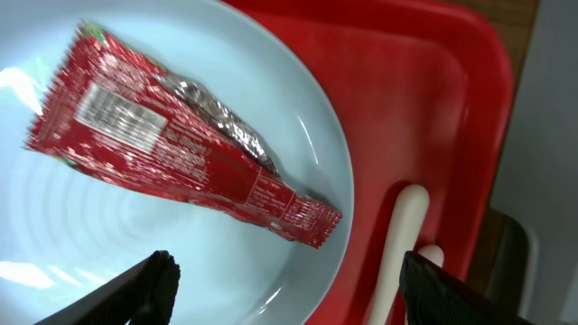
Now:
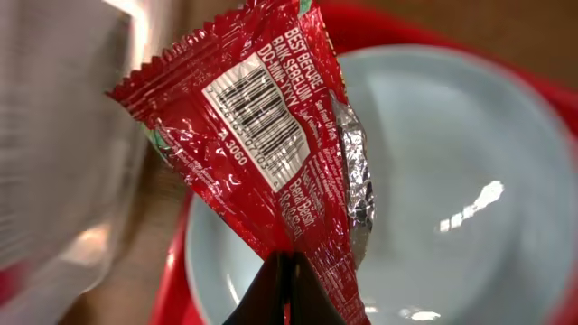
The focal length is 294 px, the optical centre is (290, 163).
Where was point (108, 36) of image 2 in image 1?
out of view
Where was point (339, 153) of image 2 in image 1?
moved
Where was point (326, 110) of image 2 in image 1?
moved
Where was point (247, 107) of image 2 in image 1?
moved
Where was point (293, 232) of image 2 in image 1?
moved
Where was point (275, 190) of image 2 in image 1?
moved
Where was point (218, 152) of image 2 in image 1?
moved
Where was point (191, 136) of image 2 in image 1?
moved
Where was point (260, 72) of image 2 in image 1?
moved
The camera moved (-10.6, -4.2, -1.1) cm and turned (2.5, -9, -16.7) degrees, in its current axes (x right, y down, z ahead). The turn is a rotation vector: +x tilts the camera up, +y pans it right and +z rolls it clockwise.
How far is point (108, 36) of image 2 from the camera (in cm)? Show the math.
In image 1: out of view, so can't triangulate
Depth ≈ 12.9 cm
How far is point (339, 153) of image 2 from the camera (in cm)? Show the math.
In image 1: it moved, so can't triangulate
Depth ≈ 9.6 cm
